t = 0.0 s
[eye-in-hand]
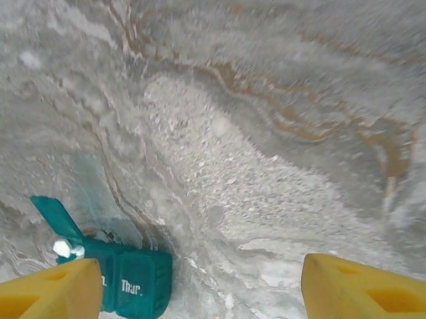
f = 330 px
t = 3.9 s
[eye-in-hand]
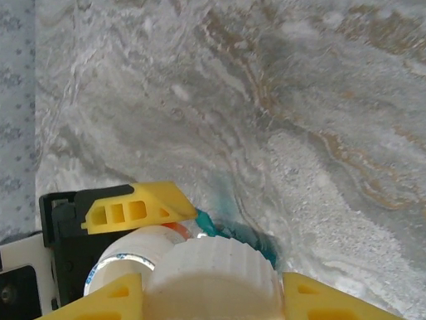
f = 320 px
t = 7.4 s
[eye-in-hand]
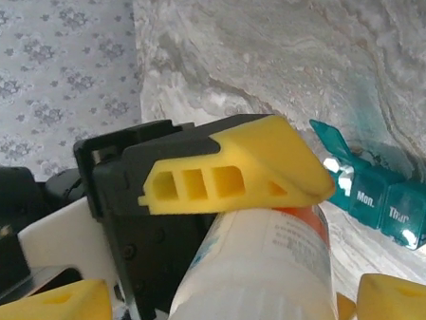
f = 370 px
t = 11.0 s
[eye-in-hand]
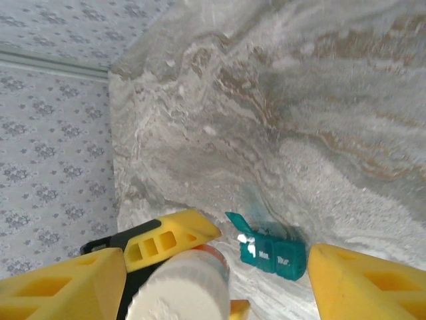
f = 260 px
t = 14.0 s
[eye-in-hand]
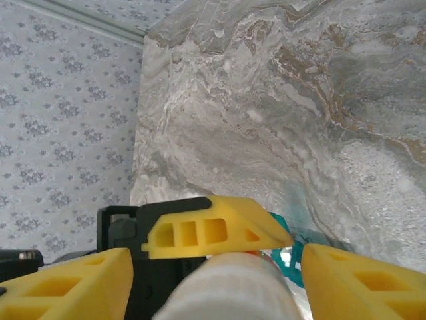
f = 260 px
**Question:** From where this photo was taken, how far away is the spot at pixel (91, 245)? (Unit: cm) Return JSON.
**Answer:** {"result_cm": 71.1}

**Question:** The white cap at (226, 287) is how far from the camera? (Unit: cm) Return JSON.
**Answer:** {"result_cm": 5.9}

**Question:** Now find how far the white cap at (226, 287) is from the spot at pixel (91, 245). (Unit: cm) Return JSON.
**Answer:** {"result_cm": 76.3}

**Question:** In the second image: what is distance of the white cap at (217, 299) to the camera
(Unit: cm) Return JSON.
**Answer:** {"result_cm": 7.7}

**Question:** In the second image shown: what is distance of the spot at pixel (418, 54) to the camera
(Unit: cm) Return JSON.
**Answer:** {"result_cm": 23.6}

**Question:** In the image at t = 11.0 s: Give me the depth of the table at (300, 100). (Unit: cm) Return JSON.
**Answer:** {"result_cm": 29.7}

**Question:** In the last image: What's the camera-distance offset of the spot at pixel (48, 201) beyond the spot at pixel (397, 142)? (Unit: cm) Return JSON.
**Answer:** {"result_cm": 41.2}

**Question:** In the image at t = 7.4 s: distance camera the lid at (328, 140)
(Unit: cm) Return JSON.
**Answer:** {"result_cm": 26.2}

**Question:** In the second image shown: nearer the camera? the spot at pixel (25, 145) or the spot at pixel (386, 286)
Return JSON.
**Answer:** {"result": "spot at pixel (386, 286)"}

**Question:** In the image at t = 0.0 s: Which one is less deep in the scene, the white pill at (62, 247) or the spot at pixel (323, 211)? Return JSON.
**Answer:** {"result": "spot at pixel (323, 211)"}

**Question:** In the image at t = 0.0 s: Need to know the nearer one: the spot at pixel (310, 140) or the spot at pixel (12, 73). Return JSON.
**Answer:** {"result": "spot at pixel (310, 140)"}

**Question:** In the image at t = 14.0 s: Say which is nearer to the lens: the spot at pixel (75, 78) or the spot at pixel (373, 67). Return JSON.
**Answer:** {"result": "spot at pixel (373, 67)"}

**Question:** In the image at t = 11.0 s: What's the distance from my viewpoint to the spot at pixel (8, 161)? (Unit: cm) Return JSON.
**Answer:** {"result_cm": 63.8}

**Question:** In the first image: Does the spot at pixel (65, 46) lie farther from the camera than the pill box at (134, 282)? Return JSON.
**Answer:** {"result": true}

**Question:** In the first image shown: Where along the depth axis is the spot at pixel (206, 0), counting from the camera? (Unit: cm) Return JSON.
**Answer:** {"result_cm": 21.2}

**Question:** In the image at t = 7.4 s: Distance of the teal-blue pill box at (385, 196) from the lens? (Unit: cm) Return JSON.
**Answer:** {"result_cm": 24.5}

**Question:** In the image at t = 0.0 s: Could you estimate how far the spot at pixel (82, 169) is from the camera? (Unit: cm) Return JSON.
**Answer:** {"result_cm": 25.3}

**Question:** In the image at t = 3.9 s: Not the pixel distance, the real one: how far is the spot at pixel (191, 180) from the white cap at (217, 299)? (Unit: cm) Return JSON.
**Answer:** {"result_cm": 31.2}

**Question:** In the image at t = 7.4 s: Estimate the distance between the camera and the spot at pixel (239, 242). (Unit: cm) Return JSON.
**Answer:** {"result_cm": 9.7}

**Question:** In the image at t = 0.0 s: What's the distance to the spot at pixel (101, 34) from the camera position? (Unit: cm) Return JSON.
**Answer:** {"result_cm": 25.0}

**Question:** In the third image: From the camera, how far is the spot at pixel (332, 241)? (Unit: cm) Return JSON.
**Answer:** {"result_cm": 33.1}

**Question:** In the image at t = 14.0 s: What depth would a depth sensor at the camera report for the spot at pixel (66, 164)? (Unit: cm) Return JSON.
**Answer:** {"result_cm": 66.4}

